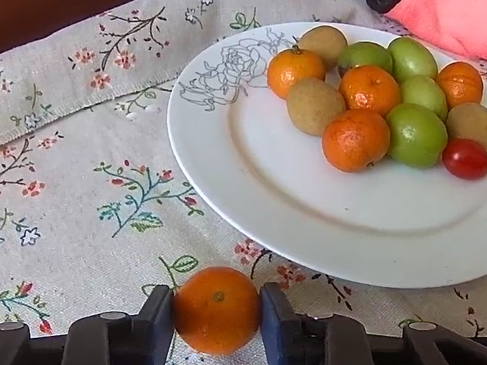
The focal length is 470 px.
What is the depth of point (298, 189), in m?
0.211
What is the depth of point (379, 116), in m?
0.209
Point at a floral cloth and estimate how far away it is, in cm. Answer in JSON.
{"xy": [24, 188], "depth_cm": 21.8}
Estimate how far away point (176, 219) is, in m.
0.202
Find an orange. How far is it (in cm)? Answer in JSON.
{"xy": [218, 308], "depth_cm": 14.3}
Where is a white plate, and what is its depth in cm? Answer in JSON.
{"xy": [386, 225], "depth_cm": 19.7}
